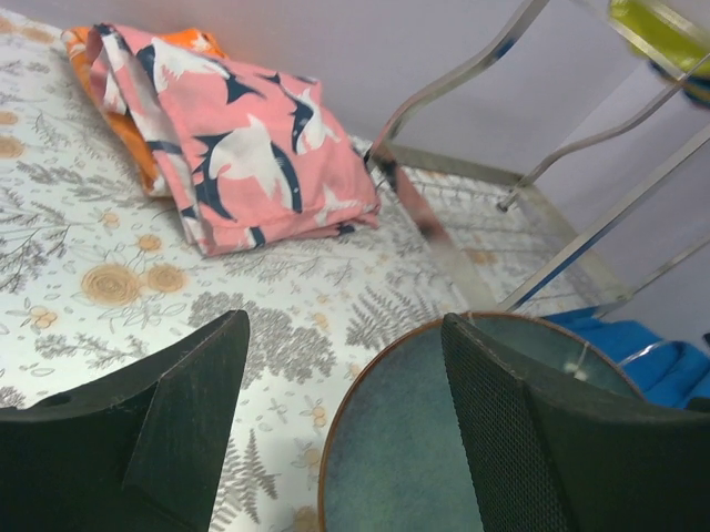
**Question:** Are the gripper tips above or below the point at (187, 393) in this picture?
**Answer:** In the picture, the gripper tips are above the point at (187, 393).

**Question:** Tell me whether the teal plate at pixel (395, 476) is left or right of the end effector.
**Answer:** Going by the photo, right.

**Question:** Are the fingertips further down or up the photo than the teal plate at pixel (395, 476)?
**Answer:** The fingertips are further up in the photo.

